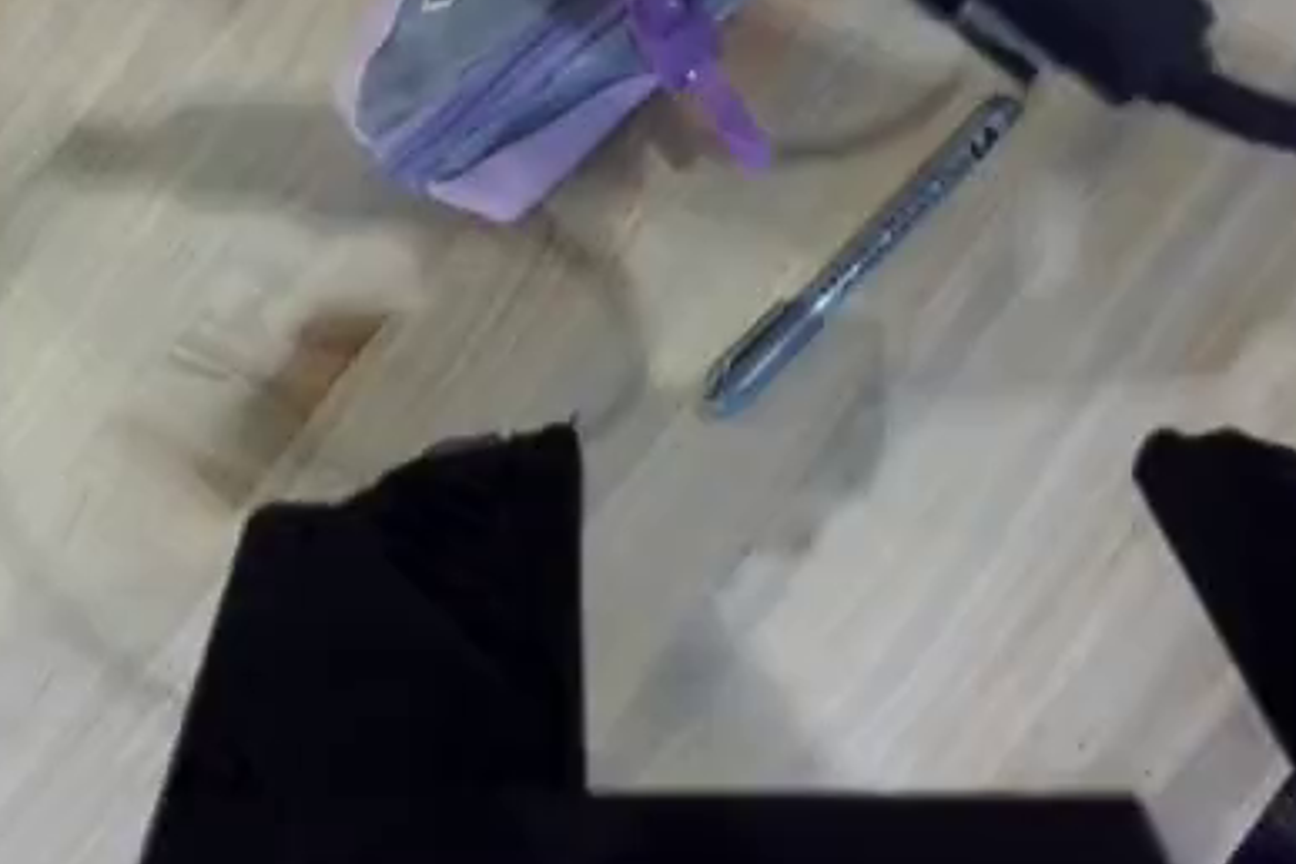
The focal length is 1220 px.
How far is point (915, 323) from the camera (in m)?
0.408
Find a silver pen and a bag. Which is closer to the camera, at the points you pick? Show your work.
Silver pen: pixel (869, 256), depth ≈ 39.6 cm
Bag: pixel (527, 1), depth ≈ 29.4 cm
Comparison: 29.4 < 39.6
Closer: bag
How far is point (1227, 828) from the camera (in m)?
0.444
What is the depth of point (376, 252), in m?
0.375
